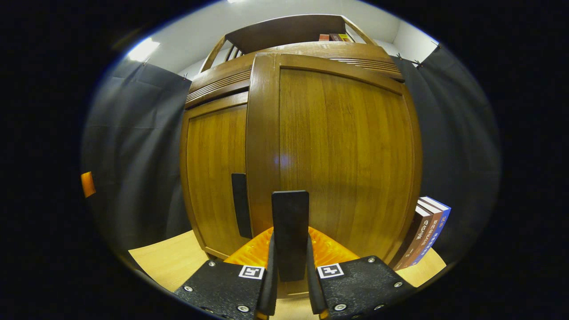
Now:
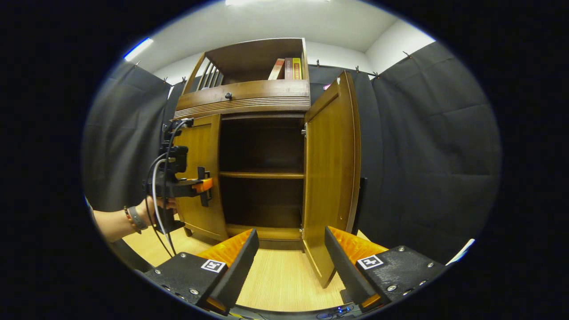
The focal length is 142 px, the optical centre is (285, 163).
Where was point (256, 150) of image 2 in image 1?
hidden
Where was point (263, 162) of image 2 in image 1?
hidden
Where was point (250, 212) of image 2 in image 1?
hidden
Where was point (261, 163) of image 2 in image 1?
hidden
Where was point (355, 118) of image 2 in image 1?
moved
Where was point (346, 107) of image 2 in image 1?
moved
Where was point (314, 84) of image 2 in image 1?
hidden
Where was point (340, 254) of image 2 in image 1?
on the gripper
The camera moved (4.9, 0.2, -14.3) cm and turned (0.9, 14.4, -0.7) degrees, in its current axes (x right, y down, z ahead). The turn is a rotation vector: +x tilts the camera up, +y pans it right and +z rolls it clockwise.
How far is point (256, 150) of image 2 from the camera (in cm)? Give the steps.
In image 1: hidden, so can't triangulate
Estimated depth ≈ 84.0 cm
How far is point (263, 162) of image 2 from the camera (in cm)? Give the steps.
In image 1: hidden, so can't triangulate
Estimated depth ≈ 84.4 cm
